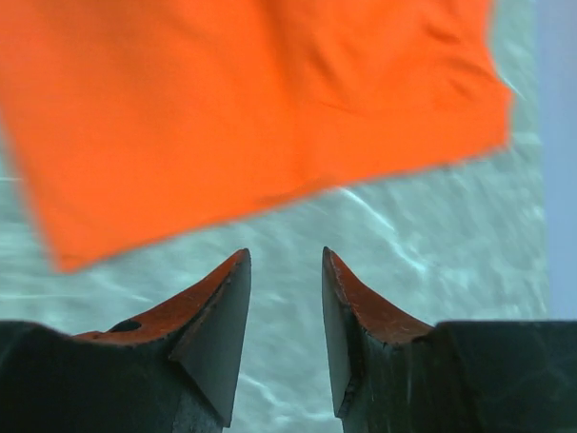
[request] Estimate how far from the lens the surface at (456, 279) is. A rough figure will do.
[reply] Approx. 16 in
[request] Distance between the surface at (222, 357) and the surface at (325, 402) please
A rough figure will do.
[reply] Approx. 12 in
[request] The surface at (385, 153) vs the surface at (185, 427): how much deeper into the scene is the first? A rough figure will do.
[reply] Approx. 9 in
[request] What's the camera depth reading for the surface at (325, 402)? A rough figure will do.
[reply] Approx. 14 in
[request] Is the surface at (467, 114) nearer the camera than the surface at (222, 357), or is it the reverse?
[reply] The surface at (222, 357)
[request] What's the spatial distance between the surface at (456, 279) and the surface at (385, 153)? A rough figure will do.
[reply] Approx. 7 in
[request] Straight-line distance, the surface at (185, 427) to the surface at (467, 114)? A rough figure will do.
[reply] Approx. 13 in
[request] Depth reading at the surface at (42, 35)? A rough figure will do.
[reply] Approx. 8 in
